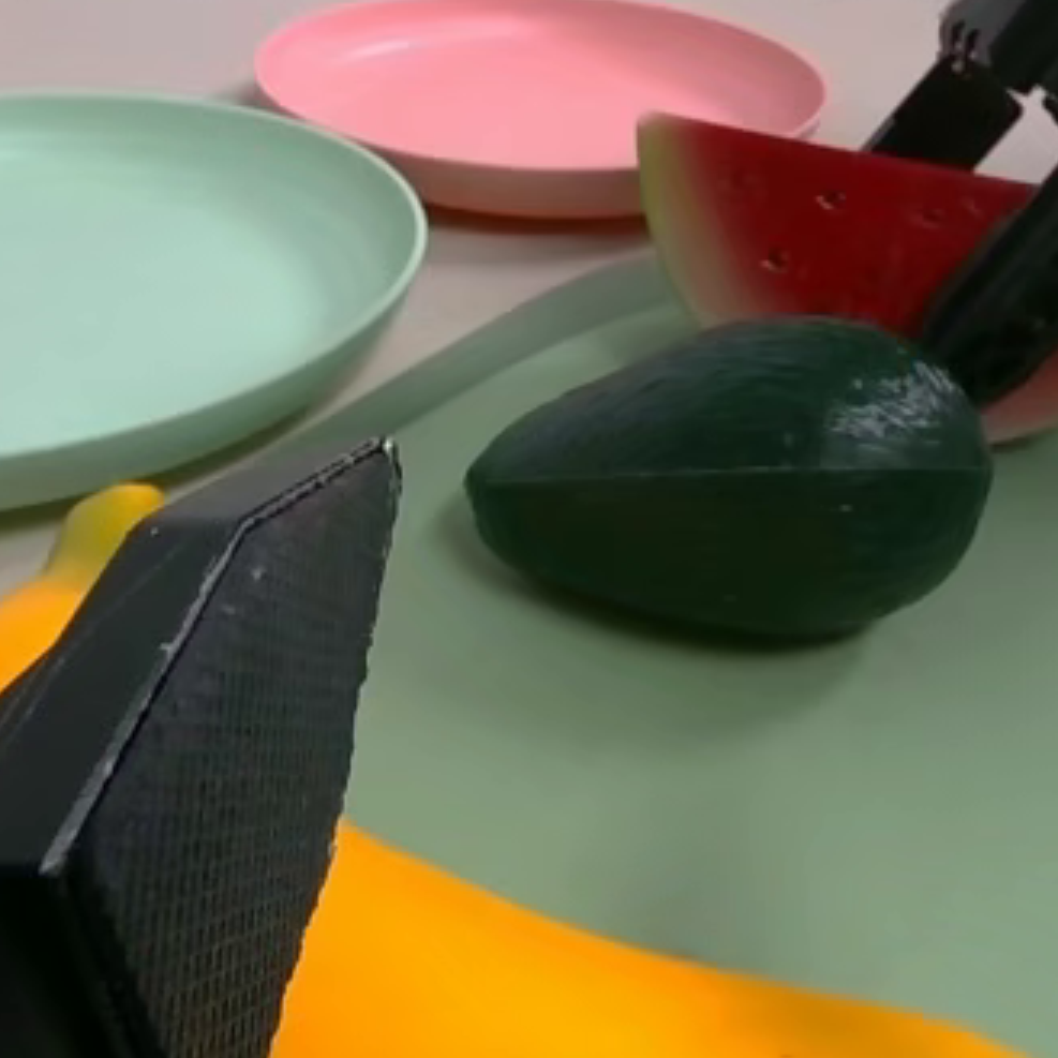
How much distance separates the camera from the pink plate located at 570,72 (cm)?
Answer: Estimated at 49.5cm.
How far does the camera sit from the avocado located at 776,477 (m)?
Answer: It's about 0.205m away.
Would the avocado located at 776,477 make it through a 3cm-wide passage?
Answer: no
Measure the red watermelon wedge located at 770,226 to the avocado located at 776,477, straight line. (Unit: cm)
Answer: Best guess: 8.2cm.
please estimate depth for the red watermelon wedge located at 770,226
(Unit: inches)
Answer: That's 10.7in.
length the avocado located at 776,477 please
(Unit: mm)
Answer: Around 89mm, longest side.
